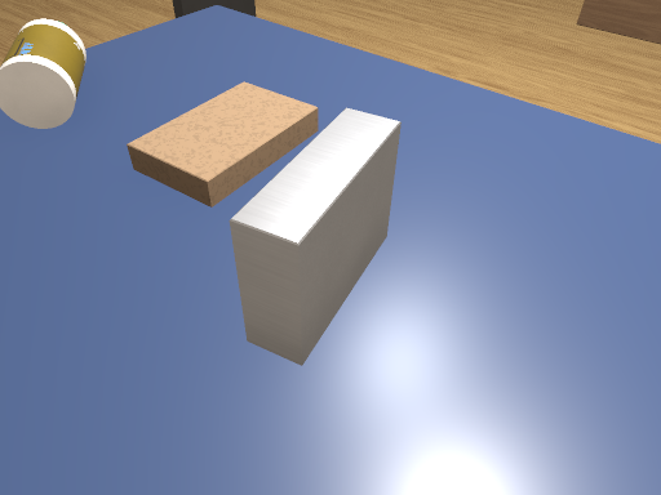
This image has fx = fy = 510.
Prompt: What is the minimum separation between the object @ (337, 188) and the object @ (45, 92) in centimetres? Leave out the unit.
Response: 29.0

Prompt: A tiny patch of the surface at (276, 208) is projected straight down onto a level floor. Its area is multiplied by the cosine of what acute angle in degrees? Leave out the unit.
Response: 0

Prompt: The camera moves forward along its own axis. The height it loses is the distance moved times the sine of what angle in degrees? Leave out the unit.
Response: 43

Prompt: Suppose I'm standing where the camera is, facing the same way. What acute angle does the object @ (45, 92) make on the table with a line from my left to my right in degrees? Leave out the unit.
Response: 76

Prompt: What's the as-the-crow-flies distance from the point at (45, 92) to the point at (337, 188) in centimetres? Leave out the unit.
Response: 35.8

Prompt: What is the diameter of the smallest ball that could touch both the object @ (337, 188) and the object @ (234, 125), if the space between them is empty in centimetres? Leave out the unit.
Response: 9.5

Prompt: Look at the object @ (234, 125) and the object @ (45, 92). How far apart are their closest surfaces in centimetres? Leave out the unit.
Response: 10.2

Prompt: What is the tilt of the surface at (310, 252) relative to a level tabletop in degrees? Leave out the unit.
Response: 90

